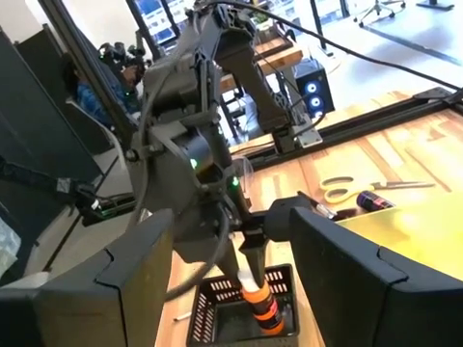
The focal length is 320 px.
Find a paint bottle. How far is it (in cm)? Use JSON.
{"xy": [258, 295], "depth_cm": 38.7}
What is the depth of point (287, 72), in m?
1.720
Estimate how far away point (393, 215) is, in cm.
45.4
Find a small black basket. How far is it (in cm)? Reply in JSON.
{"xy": [224, 327], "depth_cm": 48.1}
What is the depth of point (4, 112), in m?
2.853
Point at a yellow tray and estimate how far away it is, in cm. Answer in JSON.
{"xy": [453, 232], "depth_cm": 45.5}
